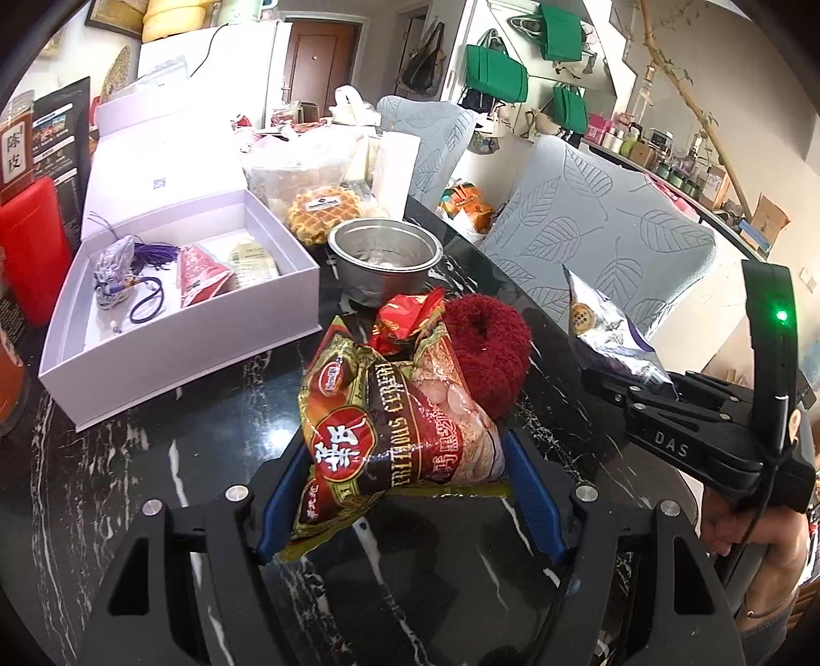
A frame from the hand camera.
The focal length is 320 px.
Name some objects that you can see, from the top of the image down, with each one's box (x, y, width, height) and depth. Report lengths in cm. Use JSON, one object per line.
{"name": "green bag", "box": [552, 84, 36, 50], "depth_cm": 156.4}
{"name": "gray leaf-patterned chair", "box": [377, 96, 100, 115], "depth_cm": 58.0}
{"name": "gray leaf-patterned chair", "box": [480, 136, 236, 199], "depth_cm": 47.0}
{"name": "waffle", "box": [287, 186, 76, 59], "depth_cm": 30.0}
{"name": "silver metal bowl", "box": [329, 218, 114, 89], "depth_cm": 31.0}
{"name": "purple tassel", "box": [132, 242, 47, 33], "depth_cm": 26.2}
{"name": "dark red fuzzy ball", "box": [443, 295, 88, 125], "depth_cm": 20.5}

